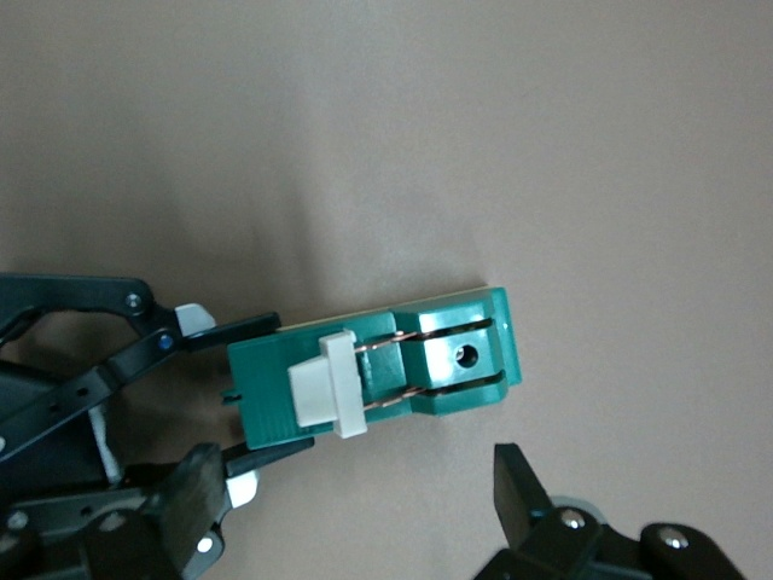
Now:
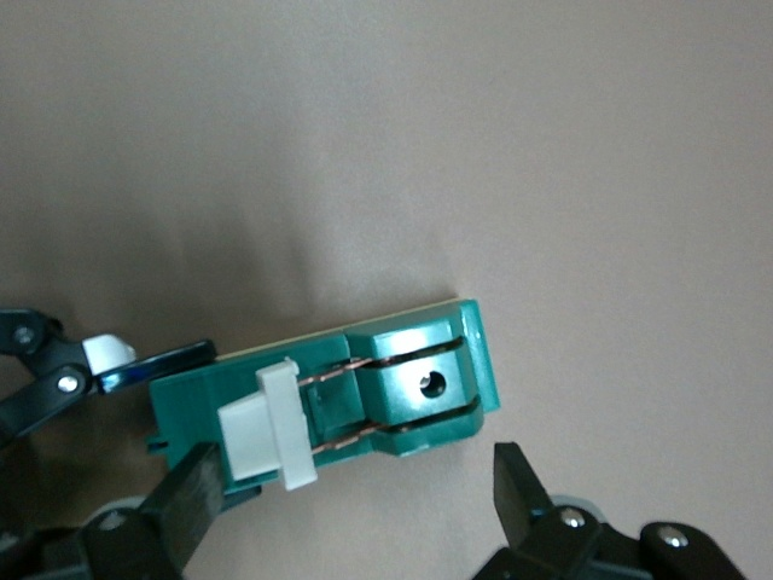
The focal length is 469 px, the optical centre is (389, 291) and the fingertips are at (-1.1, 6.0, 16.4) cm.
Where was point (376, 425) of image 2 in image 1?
[416, 390]
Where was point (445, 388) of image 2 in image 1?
[477, 359]
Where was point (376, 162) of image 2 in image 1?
[419, 164]
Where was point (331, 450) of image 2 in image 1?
[379, 408]
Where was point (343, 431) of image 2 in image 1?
[388, 393]
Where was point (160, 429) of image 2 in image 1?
[235, 385]
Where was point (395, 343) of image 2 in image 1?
[435, 321]
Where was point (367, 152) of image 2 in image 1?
[412, 156]
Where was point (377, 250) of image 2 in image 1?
[418, 242]
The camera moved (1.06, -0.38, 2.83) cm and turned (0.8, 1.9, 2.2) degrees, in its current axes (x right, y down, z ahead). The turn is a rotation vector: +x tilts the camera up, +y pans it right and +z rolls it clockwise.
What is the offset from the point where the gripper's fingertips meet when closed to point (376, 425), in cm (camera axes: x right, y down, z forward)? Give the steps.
Match in image 1: (416, 390)
Lens distortion: small
Corrected for the turn = (416, 390) rotated by (-0.8, -1.9, -2.2) degrees = (404, 396)
Disparity in y = 396 - 425 = -29 px
Pixels from centre = 396 - 291 = 105 px
Depth = (focal length * move down - pixels from centre * move ahead) / disparity = (469 * (-0.38) - 105 * 2.83) / (-29) = (-178.22 - 297.15) / (-29) = -475.37 / (-29) = 16.4 cm
Right of the camera = (x - centre x) * depth / focal length = (376 - 389) * 16.4 / 469 = -0.5 cm
Down from the camera = (y - centre y) * depth / focal length = (425 - 291) * 16.4 / 469 = 4.7 cm
From the fingertips = (right, down, depth) - fingertips = (-0.5, 4.7, 16.4) - (-1.1, 6.0, 16.4) = (0.6, -1.3, 0.0) cm
Between the fingers? maybe
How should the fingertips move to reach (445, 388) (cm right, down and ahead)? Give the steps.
Match in image 1: (477, 359)
Lens distortion: small
Corrected for the turn = (477, 359) rotated by (-0.8, -1.9, -2.2) degrees = (464, 362)
Disparity in y = 362 - 388 = -26 px
Pixels from centre = 362 - 291 = 71 px
Depth = (focal length * move down - pixels from centre * move ahead) / disparity = (469 * (-0.38) - 71 * 2.83) / (-26) = (-178.22 - 200.93) / (-26) = -379.15 / (-26) = 14.6 cm
Right of the camera = (x - centre x) * depth / focal length = (445 - 389) * 14.6 / 469 = 1.7 cm
Down from the camera = (y - centre y) * depth / focal length = (388 - 291) * 14.6 / 469 = 3.0 cm
From the fingertips = (right, down, depth) - fingertips = (1.7, 3.0, 14.6) - (-1.1, 6.0, 16.4) = (2.8, -3.0, -1.8) cm
Between the fingers? no
